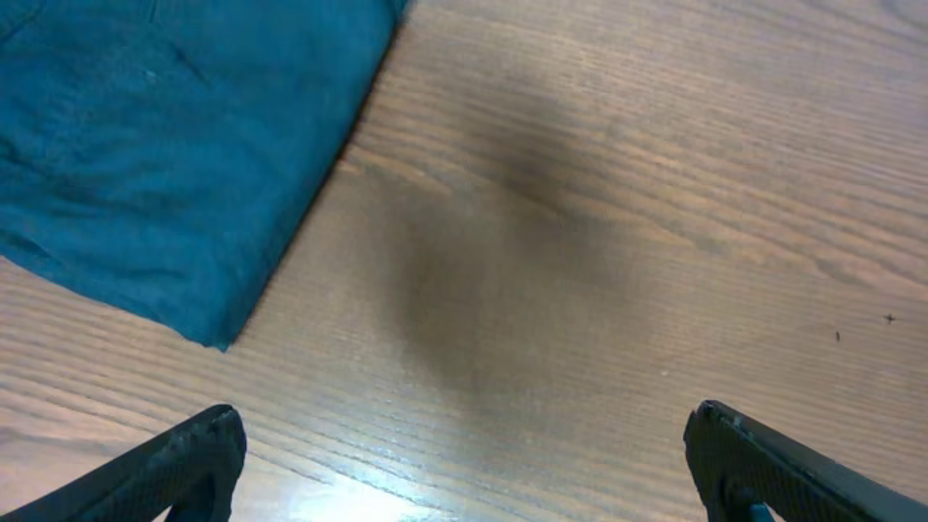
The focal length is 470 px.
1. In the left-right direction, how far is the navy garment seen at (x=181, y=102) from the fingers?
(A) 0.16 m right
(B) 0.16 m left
B
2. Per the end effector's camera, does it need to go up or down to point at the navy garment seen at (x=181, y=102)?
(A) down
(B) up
B
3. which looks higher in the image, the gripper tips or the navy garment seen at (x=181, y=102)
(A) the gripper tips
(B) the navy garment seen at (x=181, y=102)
B
